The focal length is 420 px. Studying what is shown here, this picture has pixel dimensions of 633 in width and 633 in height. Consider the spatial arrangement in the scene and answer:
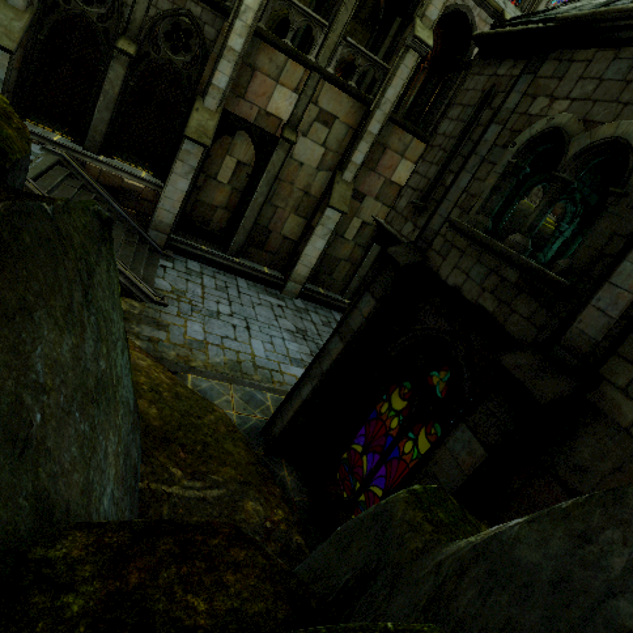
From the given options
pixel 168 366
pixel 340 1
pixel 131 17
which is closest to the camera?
pixel 168 366

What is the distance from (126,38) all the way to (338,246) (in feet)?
36.5

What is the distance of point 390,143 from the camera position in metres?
17.3

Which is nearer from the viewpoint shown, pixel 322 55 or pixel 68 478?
pixel 68 478

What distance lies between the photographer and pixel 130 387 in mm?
5167

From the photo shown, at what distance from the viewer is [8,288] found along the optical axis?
2212mm

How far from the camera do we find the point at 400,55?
15.3 metres

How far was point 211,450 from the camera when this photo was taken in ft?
26.2

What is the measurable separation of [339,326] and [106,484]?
18.8ft

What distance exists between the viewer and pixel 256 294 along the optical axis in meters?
17.1

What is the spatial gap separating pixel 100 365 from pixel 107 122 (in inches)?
543

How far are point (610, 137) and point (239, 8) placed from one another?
12937 mm

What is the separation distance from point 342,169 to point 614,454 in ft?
48.9

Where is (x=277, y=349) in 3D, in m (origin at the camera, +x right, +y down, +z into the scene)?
(-1.29, 1.06, 14.10)

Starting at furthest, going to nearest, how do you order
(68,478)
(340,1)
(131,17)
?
(340,1), (131,17), (68,478)

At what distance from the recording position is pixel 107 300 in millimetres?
4055

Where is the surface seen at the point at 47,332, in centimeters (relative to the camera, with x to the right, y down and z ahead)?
(-165, 9, 259)

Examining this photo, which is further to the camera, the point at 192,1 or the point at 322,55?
the point at 322,55

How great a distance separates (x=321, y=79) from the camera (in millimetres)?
15288

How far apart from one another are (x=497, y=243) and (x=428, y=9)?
13.7 meters

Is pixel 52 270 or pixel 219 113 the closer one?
pixel 52 270

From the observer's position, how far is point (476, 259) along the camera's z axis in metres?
6.63

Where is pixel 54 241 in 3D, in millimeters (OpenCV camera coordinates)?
(-1838, -537, 2904)
